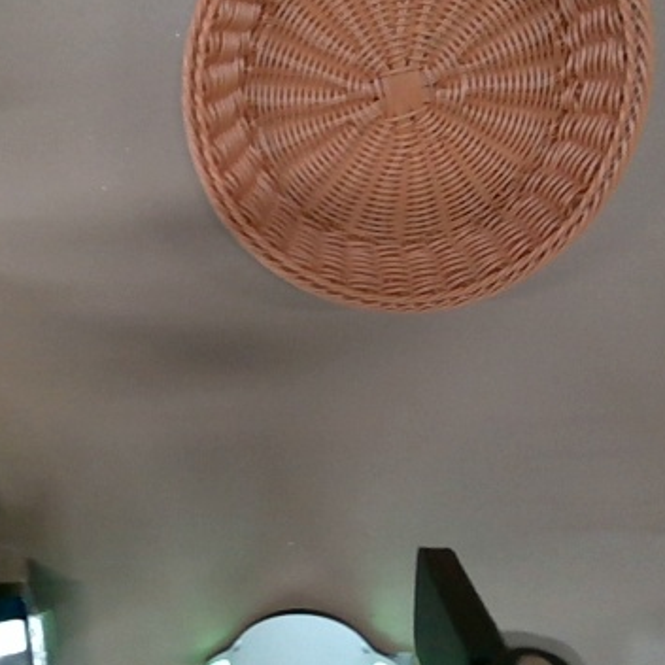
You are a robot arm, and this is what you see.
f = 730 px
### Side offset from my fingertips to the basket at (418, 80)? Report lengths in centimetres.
right 12.3 cm

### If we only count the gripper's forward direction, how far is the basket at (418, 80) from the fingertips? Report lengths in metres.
0.369 m

